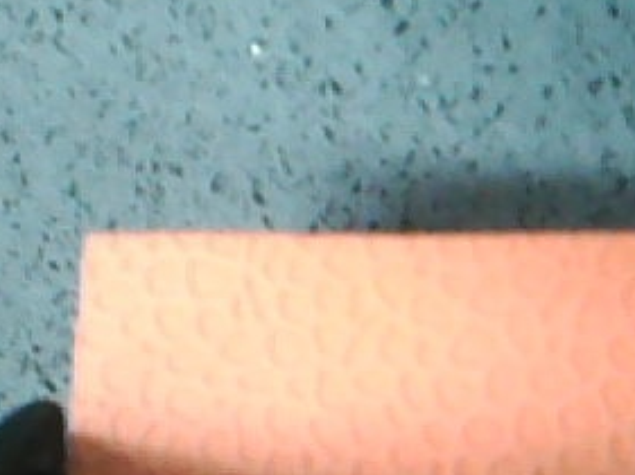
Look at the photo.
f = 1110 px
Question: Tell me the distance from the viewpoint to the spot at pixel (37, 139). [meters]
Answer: Roughly 0.193 m.

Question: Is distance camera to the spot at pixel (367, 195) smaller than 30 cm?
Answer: Yes.

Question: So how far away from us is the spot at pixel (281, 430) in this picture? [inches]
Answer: Depth: 4.2 in.

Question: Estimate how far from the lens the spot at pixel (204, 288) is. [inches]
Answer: It's about 4.3 in away.

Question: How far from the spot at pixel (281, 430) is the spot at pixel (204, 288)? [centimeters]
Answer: Close to 1.6 cm.

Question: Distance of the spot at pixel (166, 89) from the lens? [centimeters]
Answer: Roughly 18.7 cm from the viewpoint.

